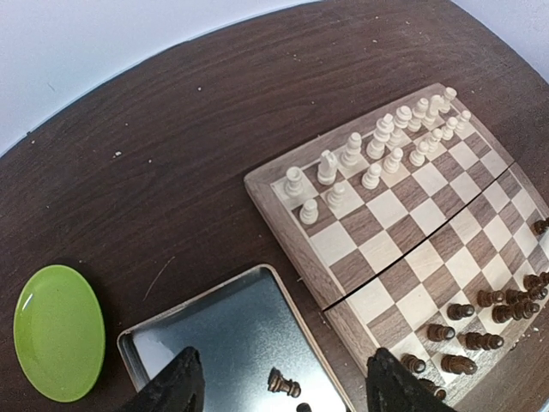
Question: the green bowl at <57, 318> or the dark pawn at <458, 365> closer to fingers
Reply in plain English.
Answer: Of the green bowl and the dark pawn at <458, 365>, the one closer to the gripper's fingertips is the dark pawn.

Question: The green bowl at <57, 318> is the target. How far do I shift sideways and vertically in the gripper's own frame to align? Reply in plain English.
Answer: The sideways and vertical offset from the gripper's axis to the green bowl at <57, 318> is 25.4 cm to the left and 12.0 cm down.

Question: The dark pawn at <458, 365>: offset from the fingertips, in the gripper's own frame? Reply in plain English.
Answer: Measured from the fingertips in the gripper frame, the dark pawn at <458, 365> lies 13.4 cm to the right, 9.1 cm down and 4.9 cm forward.

